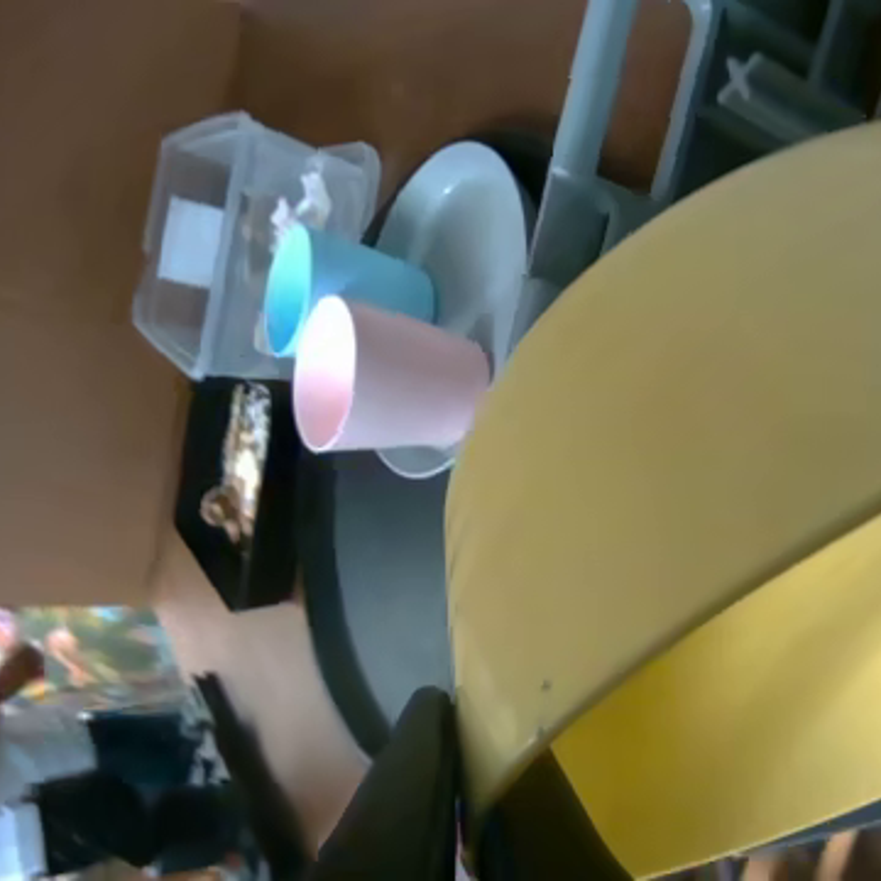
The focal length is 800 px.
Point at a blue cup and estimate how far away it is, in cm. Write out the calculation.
Location: (324, 265)
Endpoints: (265, 291), (434, 291)
Size in pixels = 434 - 265 = 169 px
True size ≈ 10.0 cm
Depth = focal length · true size / size in pixels = 800 · 10.0 / 169 = 47.3 cm
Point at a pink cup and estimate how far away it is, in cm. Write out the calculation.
Location: (390, 375)
Endpoints: (391, 314), (391, 446)
Size in pixels = 446 - 314 = 132 px
True size ≈ 6.4 cm
Depth = focal length · true size / size in pixels = 800 · 6.4 / 132 = 38.8 cm
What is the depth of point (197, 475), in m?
0.839
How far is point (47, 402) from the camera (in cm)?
97.4
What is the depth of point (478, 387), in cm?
40.9
